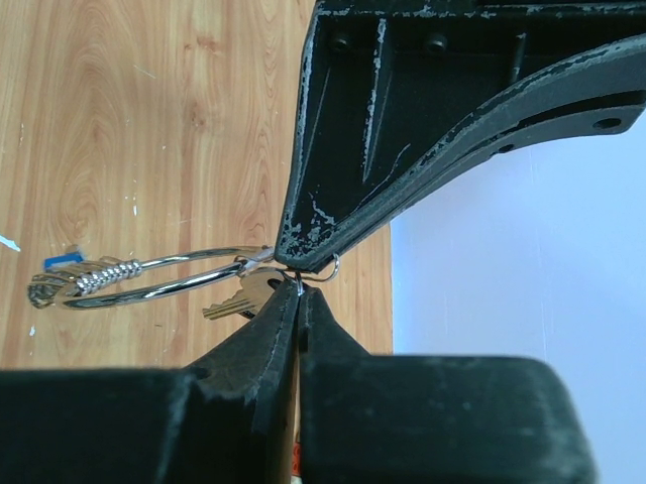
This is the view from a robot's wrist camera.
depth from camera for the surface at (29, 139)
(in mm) 315
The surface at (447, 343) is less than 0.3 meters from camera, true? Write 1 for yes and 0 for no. 0
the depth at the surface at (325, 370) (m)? 0.03
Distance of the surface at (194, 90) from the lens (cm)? 45
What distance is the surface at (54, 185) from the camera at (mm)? 326
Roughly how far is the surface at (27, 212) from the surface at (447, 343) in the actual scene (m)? 0.62
